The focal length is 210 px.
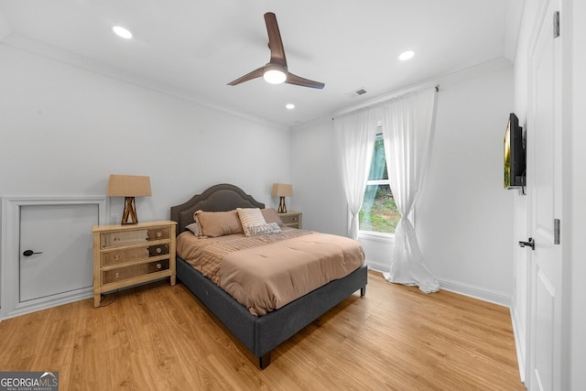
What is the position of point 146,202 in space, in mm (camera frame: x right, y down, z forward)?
(-2008, 100, 2873)

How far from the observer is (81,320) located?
200cm

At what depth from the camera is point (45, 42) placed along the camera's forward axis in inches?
85.3

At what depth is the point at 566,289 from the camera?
0.74 meters

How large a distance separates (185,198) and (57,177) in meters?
1.34

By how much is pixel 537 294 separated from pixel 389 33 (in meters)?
2.26

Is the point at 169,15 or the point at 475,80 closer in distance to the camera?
the point at 169,15

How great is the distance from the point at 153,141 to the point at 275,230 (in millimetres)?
2121

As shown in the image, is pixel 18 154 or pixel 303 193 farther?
pixel 303 193

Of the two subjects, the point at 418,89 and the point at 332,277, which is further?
the point at 418,89

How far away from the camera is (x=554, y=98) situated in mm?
889

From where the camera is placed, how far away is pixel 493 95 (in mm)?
2363

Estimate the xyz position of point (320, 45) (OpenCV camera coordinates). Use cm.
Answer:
(27, -153, 214)

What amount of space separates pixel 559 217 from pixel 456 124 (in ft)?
7.43

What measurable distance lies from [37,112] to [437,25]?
4015mm

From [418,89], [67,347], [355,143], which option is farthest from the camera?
[355,143]

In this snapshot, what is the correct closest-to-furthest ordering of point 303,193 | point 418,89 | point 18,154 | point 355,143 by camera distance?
1. point 18,154
2. point 418,89
3. point 355,143
4. point 303,193

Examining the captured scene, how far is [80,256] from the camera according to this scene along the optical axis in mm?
2422

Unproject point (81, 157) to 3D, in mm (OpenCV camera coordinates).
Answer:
(-2427, -432, 2418)

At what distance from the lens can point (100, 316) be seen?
6.83 ft

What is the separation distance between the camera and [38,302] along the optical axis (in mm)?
2168

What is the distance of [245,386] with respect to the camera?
53.3 inches

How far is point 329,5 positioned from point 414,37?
933 millimetres
